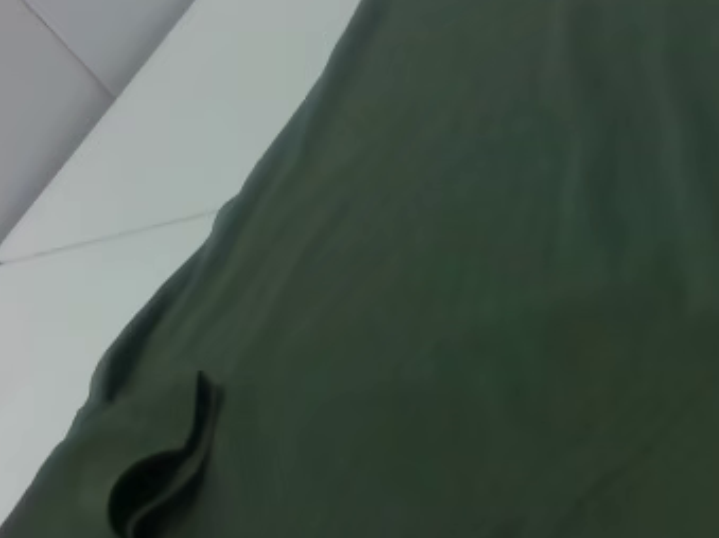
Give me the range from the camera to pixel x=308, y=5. approximately 983 millimeters
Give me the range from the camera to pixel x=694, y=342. approximately 413 millimeters
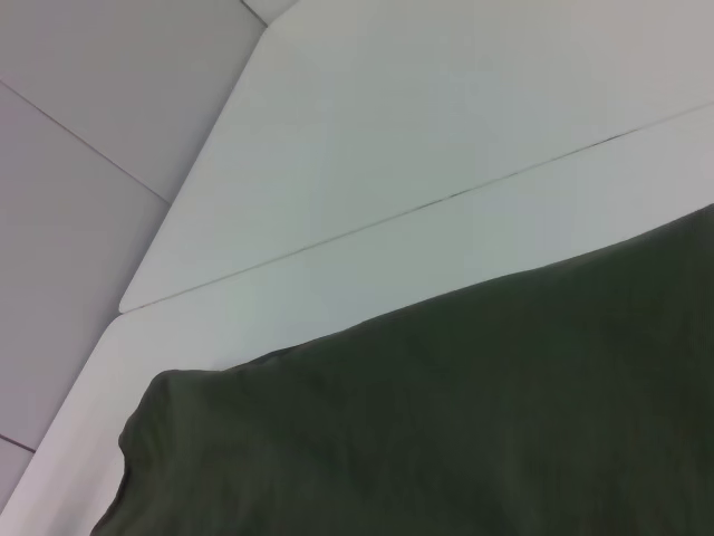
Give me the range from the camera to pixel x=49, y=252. approximately 880 millimeters
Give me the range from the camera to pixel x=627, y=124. approximately 396 millimeters
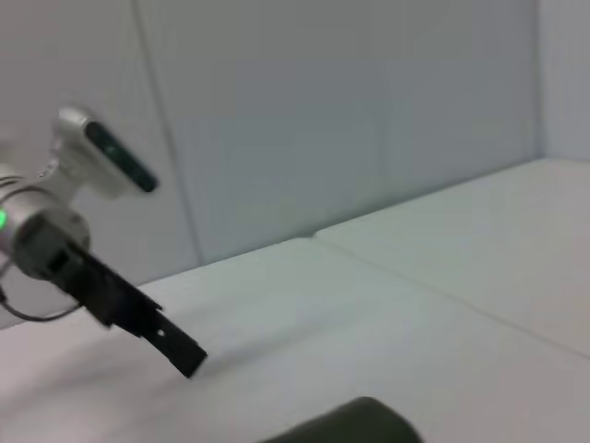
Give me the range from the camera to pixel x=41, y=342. approximately 720 millimeters
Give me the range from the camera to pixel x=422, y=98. approximately 1062 millimeters
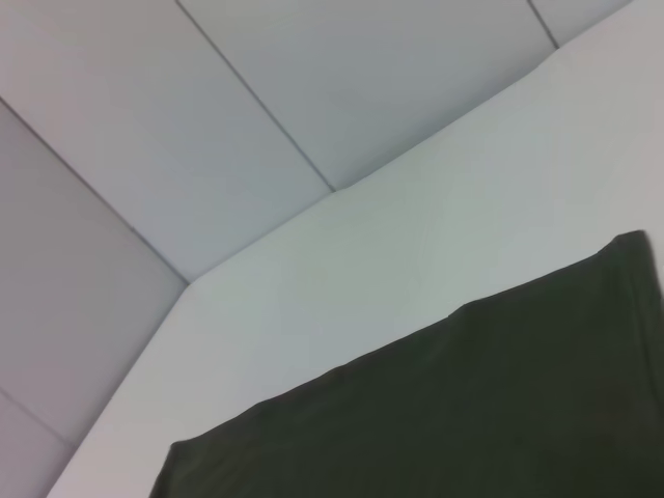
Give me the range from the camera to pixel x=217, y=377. approximately 790 millimeters
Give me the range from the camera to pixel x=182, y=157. approximately 1057 millimeters
